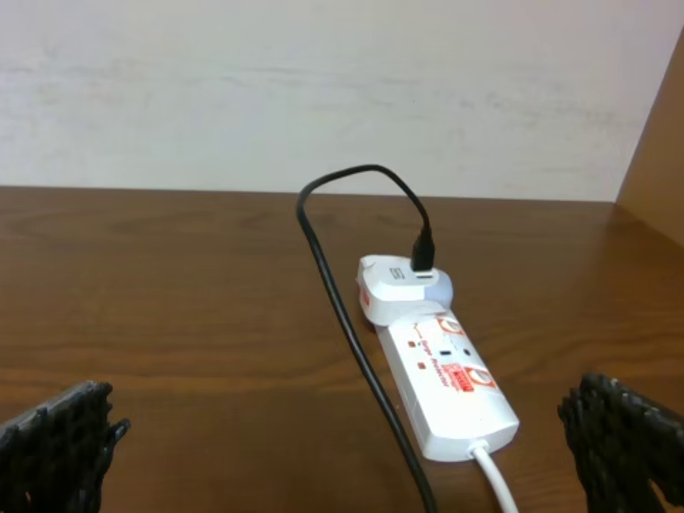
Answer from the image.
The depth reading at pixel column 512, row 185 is twenty-seven inches.
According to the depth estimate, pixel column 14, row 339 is thirteen inches from the camera.
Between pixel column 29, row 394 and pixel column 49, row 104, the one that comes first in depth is pixel column 29, row 394.
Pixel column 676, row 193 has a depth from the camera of twenty-five inches.
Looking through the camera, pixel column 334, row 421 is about twelve inches away.
